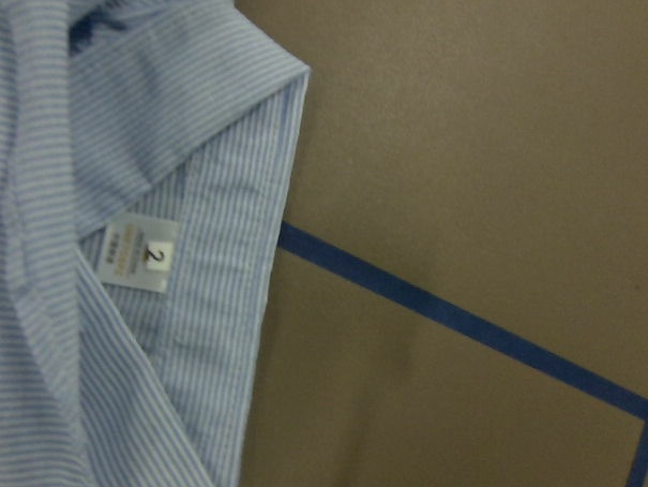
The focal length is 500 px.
depth at pixel column 605, row 224 = 24.3 centimetres
depth reading for pixel column 377, row 145 = 20.9 centimetres
depth order pixel column 2, row 103 vs pixel column 497, row 282 - farther = pixel column 497, row 282
pixel column 117, row 50 camera depth = 17.6 centimetres
camera range to pixel column 290, row 440 = 19.3 centimetres
